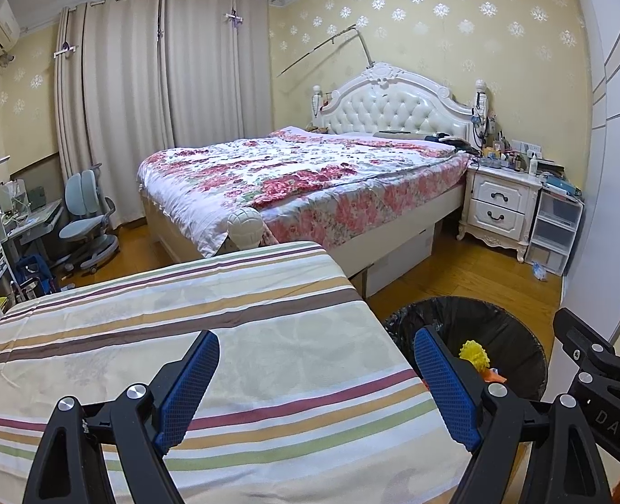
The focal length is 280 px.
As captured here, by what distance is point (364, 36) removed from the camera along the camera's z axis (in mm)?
2119

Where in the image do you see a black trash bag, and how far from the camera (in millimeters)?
(494, 318), 399 millimeters

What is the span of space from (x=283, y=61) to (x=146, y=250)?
277.8cm

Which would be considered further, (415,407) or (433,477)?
(415,407)

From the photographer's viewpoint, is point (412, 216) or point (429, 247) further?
point (429, 247)

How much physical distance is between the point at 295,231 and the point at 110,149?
95.61 inches

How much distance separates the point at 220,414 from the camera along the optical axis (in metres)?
0.211

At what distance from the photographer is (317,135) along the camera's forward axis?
2.295 meters

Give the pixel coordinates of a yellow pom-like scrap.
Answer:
(473,354)

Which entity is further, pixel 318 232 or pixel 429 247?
pixel 429 247

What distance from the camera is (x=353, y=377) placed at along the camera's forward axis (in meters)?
0.247

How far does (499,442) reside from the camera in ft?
0.147

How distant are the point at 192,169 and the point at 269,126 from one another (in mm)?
2168

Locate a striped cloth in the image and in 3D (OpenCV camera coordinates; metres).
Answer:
[266,348], at (-0.047, 0.103, 0.285)

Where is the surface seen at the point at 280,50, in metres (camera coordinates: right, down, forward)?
(-0.394, -2.596, 2.900)

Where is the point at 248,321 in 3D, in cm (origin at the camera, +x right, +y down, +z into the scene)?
(-7.5, 8.4, 32.6)

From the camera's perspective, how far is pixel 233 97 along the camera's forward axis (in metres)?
2.725

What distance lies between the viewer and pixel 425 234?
1.516m

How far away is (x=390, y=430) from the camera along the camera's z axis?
191 mm

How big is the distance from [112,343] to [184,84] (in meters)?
2.930
